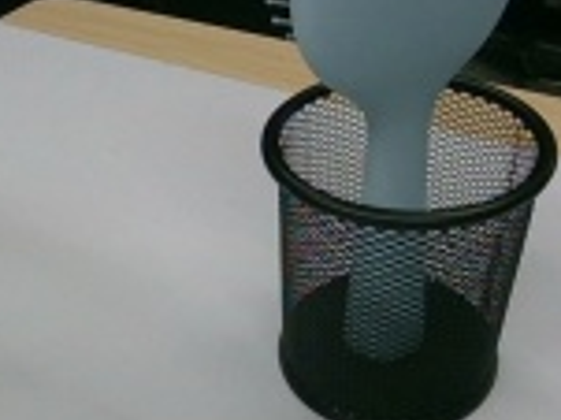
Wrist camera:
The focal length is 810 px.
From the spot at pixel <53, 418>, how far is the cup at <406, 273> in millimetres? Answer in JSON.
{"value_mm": 144}
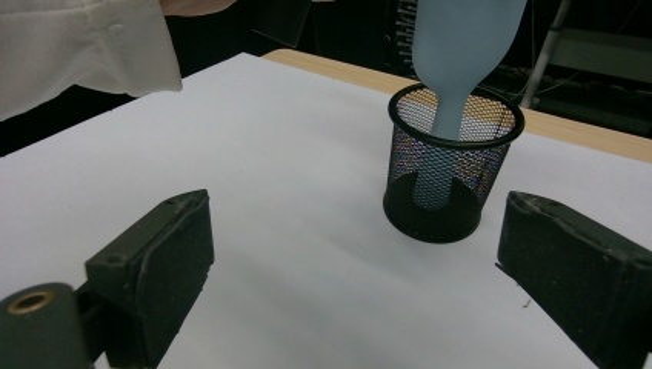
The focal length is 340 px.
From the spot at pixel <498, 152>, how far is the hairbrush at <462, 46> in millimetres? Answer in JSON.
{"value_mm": 71}
